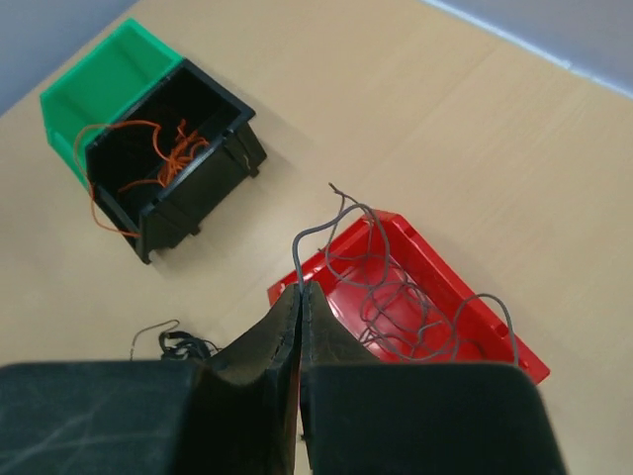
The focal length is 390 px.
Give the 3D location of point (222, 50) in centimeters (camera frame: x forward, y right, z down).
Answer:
(51.8, -12.9, -25.3)

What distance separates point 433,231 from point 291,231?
138 mm

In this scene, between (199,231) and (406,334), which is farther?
(199,231)

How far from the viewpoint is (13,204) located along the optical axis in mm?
499

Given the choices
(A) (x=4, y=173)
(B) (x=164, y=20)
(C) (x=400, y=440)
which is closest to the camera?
(C) (x=400, y=440)

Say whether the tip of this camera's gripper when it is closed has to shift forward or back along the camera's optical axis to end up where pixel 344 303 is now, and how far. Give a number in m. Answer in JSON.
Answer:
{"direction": "forward", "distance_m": 0.200}

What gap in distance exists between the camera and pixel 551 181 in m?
0.35

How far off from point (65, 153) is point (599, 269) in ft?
1.85

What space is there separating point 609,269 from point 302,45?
1.348ft

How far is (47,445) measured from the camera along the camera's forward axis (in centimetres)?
3.0

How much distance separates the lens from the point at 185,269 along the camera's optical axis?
1.327ft

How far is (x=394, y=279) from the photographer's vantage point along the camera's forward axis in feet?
1.13

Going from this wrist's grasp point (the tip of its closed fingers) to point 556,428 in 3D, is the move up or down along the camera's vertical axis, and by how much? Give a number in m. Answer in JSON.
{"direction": "down", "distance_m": 0.119}

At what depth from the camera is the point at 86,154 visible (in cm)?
39.0

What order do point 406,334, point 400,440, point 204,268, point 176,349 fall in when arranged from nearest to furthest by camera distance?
point 400,440 < point 406,334 < point 176,349 < point 204,268

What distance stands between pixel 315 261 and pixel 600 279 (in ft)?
0.76

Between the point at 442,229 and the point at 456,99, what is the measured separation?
0.15 metres

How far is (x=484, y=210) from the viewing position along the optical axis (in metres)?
0.35

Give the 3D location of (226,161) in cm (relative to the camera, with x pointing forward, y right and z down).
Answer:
(38.0, -9.0, -7.6)

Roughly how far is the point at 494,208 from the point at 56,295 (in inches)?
18.34

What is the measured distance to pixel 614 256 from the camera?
316mm

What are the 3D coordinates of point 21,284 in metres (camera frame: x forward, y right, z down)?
(0.447, -0.344, 0.051)

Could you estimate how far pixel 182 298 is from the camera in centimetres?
39.3

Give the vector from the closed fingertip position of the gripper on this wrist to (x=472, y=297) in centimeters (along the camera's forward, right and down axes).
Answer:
(10.7, 10.6, 1.8)

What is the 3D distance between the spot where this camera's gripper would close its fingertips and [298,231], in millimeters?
245

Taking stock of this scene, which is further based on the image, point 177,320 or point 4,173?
point 4,173
